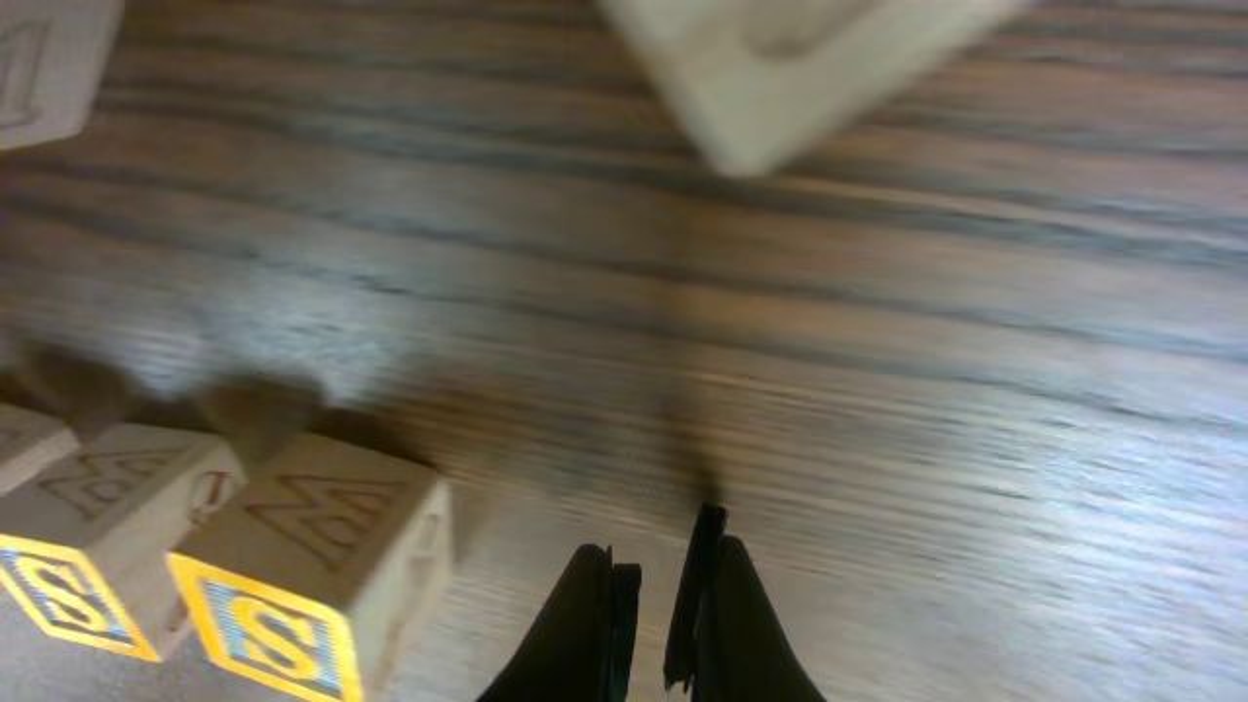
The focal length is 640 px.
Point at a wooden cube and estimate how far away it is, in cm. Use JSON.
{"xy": [314, 568], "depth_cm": 9.8}
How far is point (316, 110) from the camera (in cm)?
8.6
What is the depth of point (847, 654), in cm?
11.0
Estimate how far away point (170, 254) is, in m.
0.11
